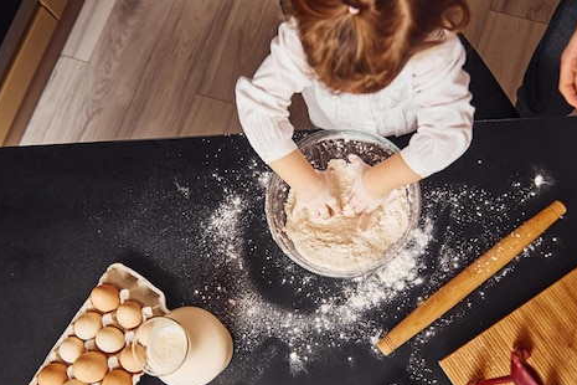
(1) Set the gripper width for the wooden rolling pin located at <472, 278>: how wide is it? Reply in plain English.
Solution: I'd estimate 0.1 ft.
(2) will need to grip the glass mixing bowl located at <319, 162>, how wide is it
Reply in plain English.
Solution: Maybe 0.7 ft.
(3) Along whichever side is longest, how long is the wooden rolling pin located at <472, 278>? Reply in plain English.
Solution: Looks like 1.1 ft.
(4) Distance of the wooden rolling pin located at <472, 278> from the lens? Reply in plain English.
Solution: About 4.8 ft.
